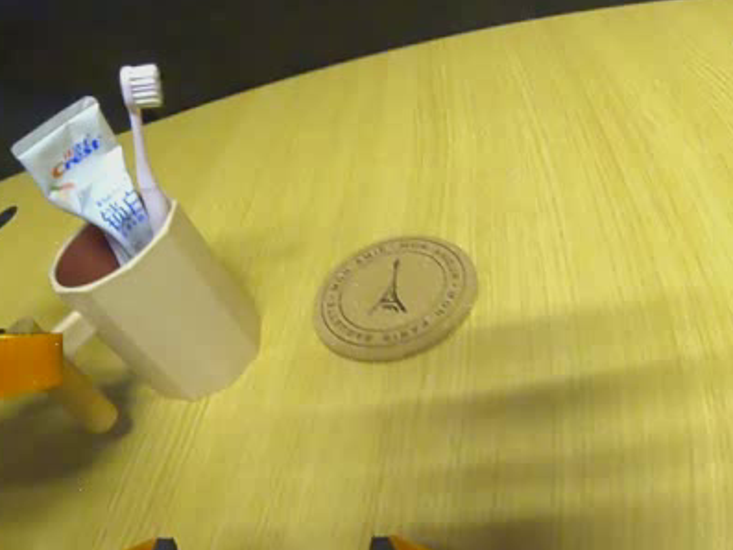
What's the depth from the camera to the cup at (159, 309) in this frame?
10.4 in
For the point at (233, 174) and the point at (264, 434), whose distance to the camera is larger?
the point at (233, 174)
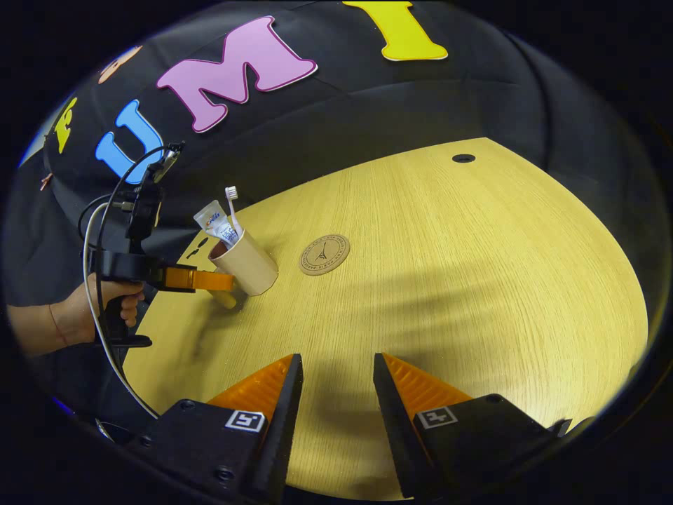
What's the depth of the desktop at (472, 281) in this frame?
8.3 in
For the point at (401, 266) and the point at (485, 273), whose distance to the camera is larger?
the point at (401, 266)
